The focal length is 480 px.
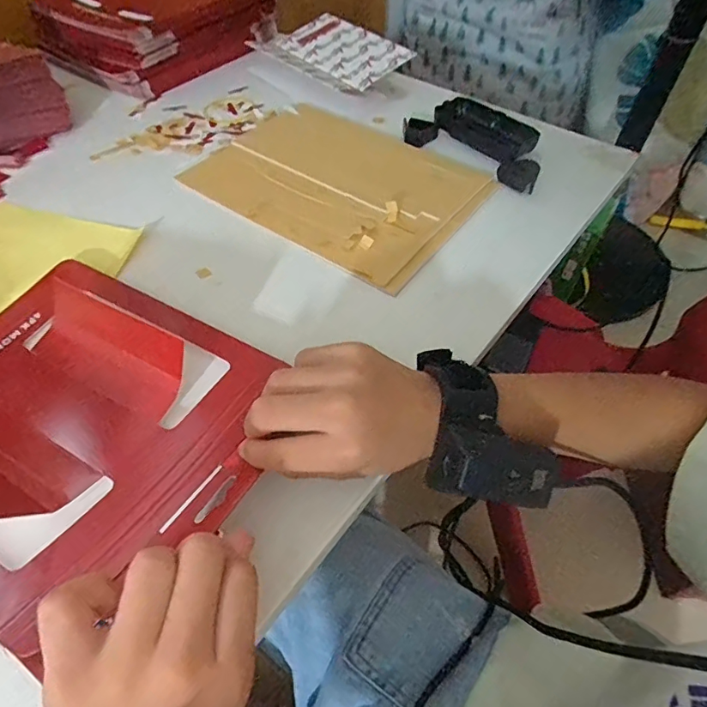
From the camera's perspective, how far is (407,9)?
1235mm

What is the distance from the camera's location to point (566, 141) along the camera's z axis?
20.71 inches

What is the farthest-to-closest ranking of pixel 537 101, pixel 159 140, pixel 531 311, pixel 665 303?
pixel 537 101, pixel 665 303, pixel 531 311, pixel 159 140

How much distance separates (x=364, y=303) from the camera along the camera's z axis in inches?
14.80

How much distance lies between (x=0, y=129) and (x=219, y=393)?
0.407m

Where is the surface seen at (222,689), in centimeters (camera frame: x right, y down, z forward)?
(-4.6, 11.8, 16.8)

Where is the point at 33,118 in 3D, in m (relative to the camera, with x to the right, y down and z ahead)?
(-0.329, -0.241, 0.491)

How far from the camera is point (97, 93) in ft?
1.846

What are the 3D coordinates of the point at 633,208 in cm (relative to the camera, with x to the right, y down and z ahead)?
(73.6, -38.2, 125.7)

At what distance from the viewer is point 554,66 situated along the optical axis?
3.984 ft

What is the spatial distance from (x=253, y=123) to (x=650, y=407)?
0.486 metres

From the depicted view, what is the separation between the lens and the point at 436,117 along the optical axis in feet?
1.702

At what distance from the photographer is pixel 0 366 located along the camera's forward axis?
12.75 inches

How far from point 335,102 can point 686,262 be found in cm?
122.9

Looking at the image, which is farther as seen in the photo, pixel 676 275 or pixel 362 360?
pixel 676 275

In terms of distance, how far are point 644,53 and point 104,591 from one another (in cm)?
134.7

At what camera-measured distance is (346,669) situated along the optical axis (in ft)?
1.082

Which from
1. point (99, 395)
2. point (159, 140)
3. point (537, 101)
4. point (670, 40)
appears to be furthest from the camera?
point (537, 101)

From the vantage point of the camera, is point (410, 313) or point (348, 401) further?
point (410, 313)

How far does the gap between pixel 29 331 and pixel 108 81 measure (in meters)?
0.384

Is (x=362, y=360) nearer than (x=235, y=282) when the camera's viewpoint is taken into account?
Yes

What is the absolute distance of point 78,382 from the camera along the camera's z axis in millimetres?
307

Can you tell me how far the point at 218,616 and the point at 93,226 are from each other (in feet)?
1.214
